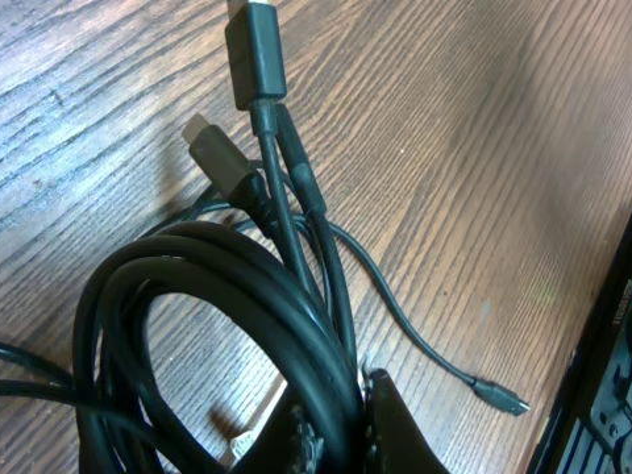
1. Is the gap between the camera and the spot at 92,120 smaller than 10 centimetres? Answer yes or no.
No
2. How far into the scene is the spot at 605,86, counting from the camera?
The camera is 35.5 centimetres from the spot at 605,86.
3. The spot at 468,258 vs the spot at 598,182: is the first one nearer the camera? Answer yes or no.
Yes
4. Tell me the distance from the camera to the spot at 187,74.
I'd say 18.4 centimetres.
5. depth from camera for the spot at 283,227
Around 9.3 centimetres.
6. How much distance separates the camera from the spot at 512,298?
Looks like 28.5 centimetres.
